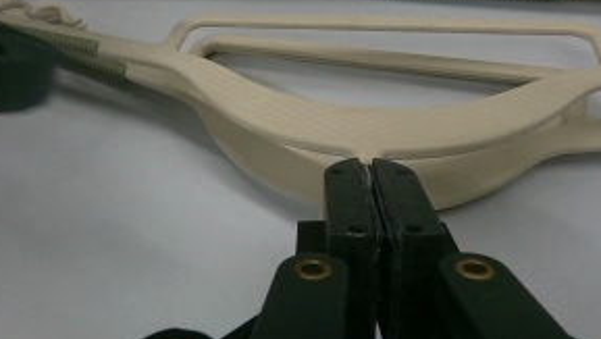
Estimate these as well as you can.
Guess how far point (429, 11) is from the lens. 0.198 metres.
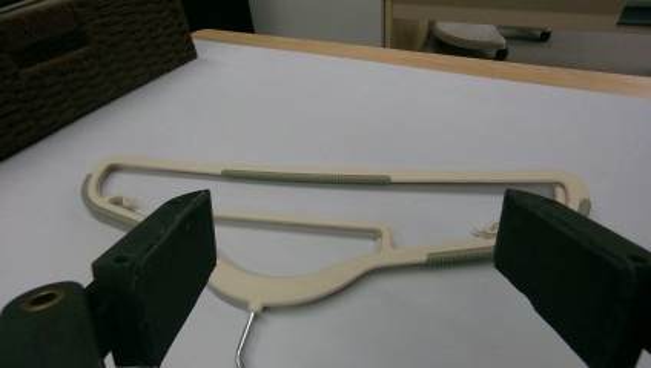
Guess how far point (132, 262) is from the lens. 0.062 metres.
